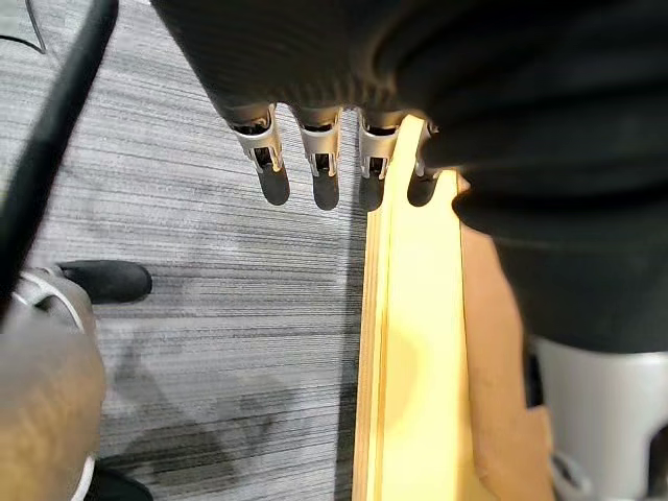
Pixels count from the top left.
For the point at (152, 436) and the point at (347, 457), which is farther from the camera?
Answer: the point at (347, 457)
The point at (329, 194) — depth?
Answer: 17.1 centimetres
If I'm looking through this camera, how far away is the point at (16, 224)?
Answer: 14.6 centimetres
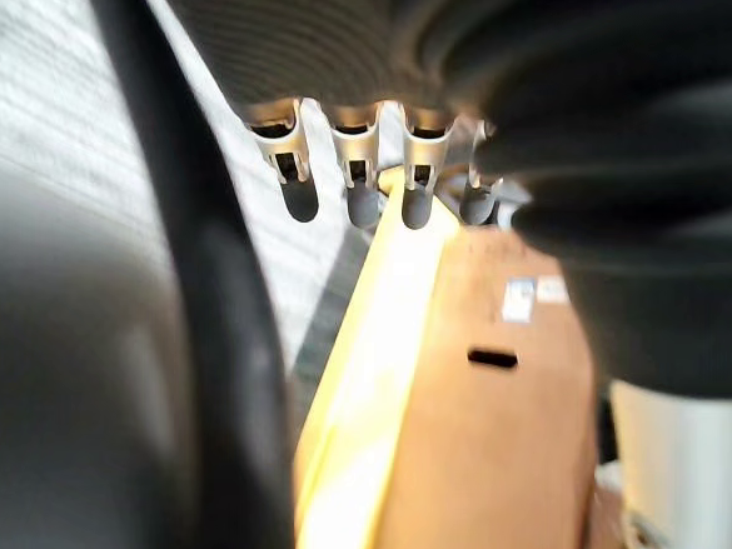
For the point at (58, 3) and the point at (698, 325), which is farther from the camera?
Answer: the point at (58, 3)
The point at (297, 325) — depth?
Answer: 74.8 centimetres
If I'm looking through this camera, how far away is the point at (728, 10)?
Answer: 4.0 centimetres
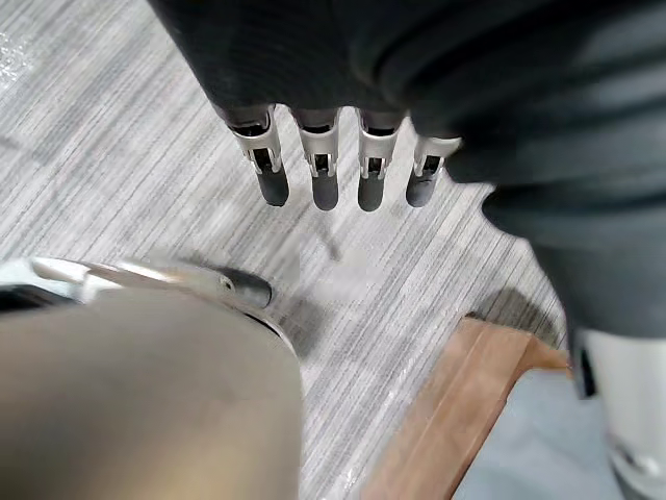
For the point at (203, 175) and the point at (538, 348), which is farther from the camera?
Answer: the point at (203, 175)
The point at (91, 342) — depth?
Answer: 12.8 centimetres
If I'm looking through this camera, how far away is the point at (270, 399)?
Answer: 17.9 centimetres
